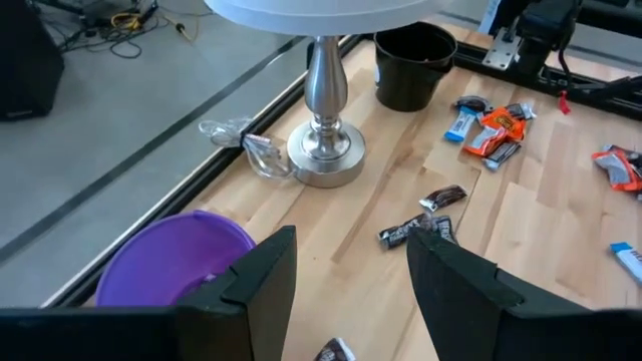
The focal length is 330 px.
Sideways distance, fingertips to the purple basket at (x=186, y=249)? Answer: Approximately 170 mm to the left.
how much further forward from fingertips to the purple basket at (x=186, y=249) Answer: 227 mm ahead.
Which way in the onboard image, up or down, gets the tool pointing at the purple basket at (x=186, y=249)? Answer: Down, toward the purple basket at (x=186, y=249).
